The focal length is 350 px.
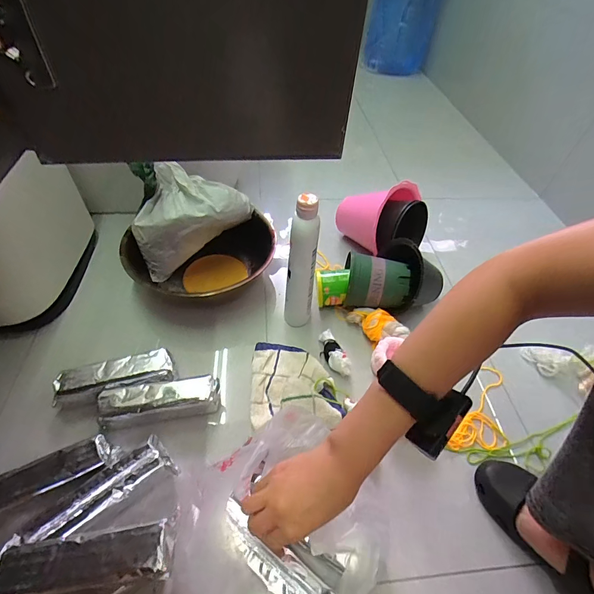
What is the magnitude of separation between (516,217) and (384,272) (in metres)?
0.594

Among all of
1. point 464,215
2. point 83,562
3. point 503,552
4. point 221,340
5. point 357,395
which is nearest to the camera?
point 83,562

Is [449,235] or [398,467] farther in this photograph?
[449,235]

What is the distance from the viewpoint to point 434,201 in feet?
3.153

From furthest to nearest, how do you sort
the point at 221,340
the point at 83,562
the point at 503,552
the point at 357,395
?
1. the point at 221,340
2. the point at 357,395
3. the point at 503,552
4. the point at 83,562

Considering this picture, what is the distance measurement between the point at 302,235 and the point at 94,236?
0.521 metres

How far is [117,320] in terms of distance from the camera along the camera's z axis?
68.3 centimetres

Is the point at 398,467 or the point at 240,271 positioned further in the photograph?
the point at 240,271

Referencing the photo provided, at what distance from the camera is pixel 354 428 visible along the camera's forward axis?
331mm

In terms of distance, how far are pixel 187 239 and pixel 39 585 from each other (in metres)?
0.502

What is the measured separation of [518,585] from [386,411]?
1.053ft

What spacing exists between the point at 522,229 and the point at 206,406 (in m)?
0.969

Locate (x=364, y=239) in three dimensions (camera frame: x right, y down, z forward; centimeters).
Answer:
(15.5, -13.3, 81.1)

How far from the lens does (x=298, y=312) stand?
635 mm

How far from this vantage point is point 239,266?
2.431 feet

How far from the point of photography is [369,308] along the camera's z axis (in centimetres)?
66.4

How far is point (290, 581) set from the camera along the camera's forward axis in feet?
1.249

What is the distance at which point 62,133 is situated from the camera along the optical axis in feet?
1.016

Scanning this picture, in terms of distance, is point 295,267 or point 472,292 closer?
point 472,292

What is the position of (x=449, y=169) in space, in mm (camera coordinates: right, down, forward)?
(461, -385, 1062)

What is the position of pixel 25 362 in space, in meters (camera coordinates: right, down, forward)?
(-0.454, 0.110, 0.589)

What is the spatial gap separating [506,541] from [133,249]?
0.739 metres

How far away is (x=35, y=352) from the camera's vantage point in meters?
0.603
